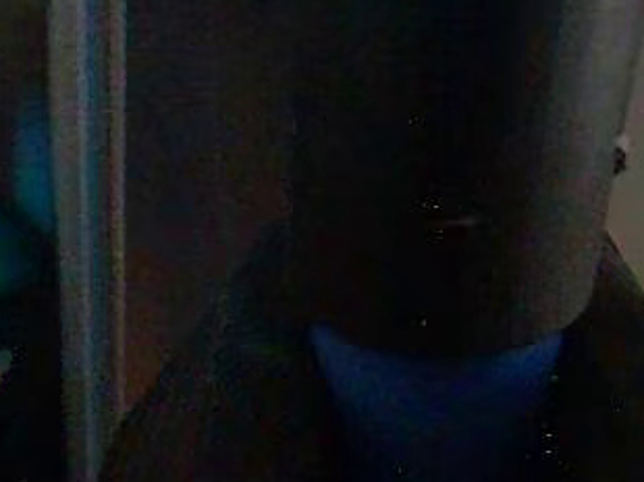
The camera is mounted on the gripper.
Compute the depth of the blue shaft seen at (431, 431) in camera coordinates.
around 66 mm
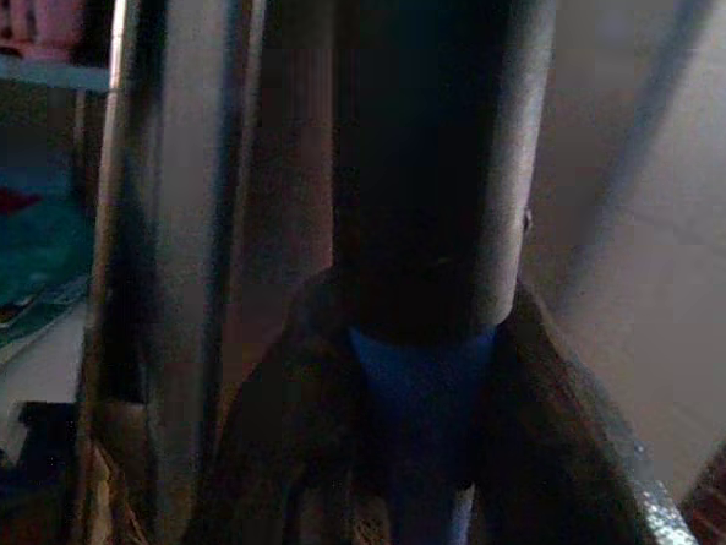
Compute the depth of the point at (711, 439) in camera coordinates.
around 738 mm
